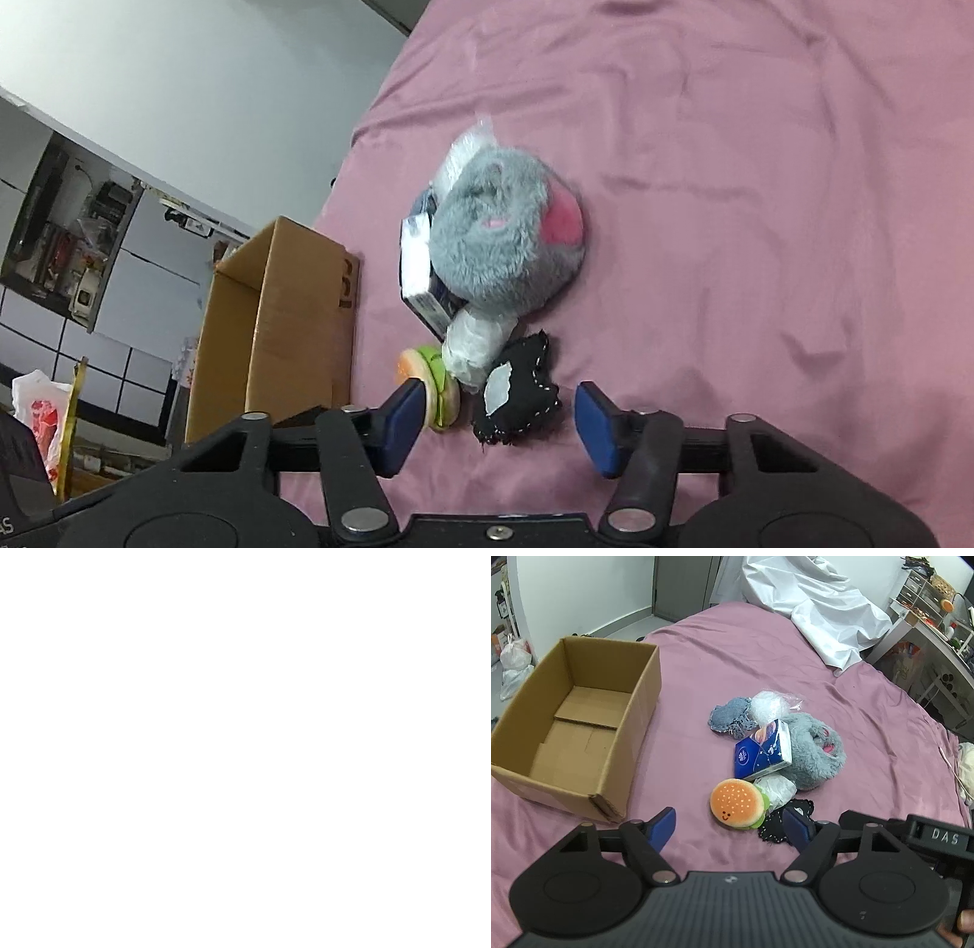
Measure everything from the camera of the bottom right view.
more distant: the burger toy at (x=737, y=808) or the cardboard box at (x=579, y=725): cardboard box
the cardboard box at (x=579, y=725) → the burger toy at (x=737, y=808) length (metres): 0.240
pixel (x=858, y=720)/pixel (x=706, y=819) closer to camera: pixel (x=706, y=819)
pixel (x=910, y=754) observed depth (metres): 0.355
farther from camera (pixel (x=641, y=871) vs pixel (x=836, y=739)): pixel (x=836, y=739)
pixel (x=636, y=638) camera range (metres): 1.159
